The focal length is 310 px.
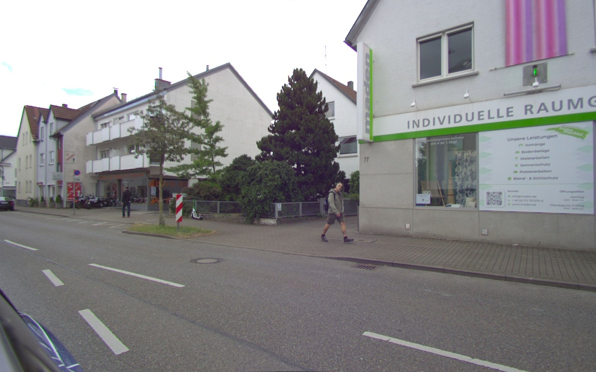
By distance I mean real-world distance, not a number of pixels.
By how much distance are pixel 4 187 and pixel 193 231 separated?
183 ft

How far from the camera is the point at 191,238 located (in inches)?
415

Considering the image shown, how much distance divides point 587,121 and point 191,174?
23580mm

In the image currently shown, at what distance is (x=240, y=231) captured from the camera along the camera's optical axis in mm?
11857

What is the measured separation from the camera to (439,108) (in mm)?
9306

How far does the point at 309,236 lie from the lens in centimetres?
1037

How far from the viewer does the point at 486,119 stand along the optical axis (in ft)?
28.0

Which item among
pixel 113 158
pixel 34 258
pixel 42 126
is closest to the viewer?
pixel 34 258

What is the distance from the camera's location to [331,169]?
1598 centimetres

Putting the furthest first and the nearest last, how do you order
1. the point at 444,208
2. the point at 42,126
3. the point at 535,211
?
the point at 42,126, the point at 444,208, the point at 535,211

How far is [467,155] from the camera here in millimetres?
9817

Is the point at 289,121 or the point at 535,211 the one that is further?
the point at 289,121

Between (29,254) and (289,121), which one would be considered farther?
(289,121)

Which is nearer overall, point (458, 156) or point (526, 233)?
point (526, 233)

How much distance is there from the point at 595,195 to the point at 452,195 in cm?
331

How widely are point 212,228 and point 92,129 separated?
90.3ft

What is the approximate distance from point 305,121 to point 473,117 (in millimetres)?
8196

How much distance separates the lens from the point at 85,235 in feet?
38.2

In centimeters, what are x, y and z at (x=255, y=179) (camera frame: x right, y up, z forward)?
(-178, 27, 1454)

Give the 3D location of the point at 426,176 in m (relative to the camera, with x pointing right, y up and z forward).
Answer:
(4.59, 0.27, 10.68)

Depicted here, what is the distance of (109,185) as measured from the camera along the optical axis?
32.8 meters

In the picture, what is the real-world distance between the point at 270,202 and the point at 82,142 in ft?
91.5

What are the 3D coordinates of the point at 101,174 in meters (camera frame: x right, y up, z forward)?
(-19.51, 1.02, 31.54)
